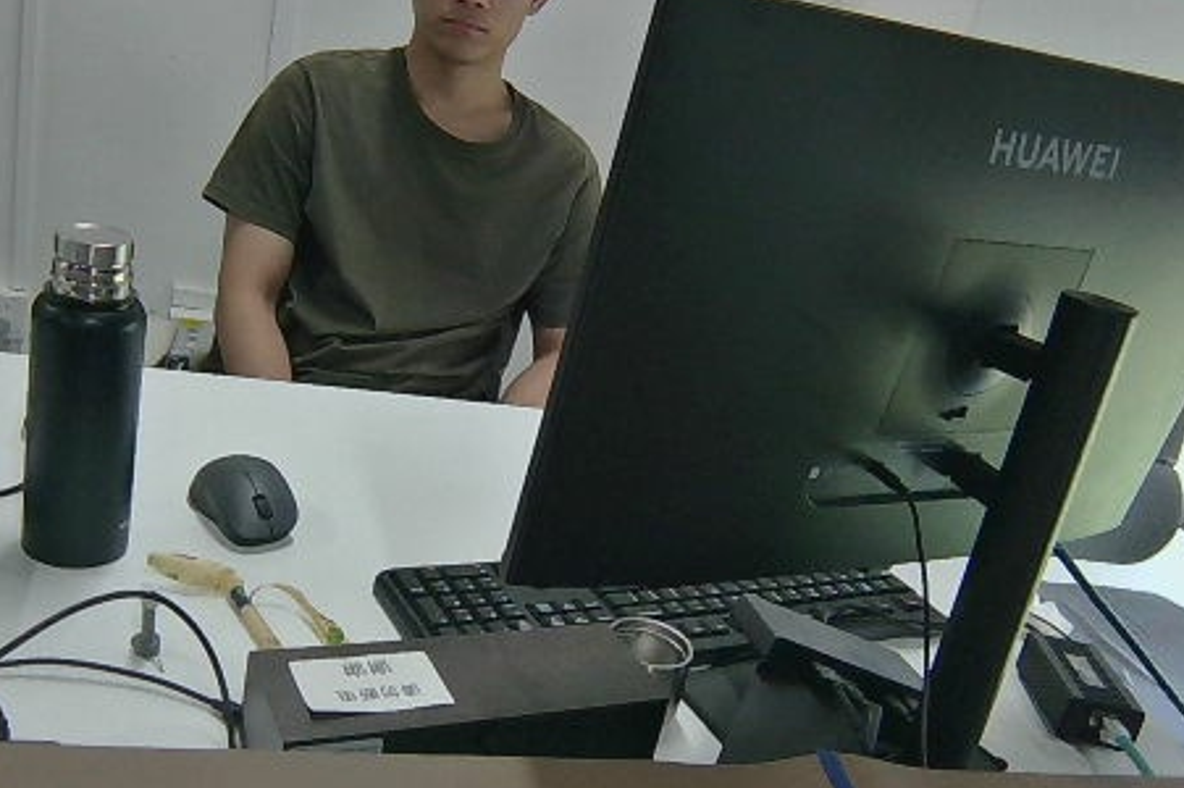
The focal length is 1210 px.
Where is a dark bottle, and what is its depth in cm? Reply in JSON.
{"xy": [87, 313], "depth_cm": 76.5}
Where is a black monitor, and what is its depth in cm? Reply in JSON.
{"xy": [846, 195], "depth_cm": 60.5}
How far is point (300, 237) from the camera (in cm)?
152.1
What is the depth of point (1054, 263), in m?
0.695
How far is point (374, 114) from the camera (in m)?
1.511
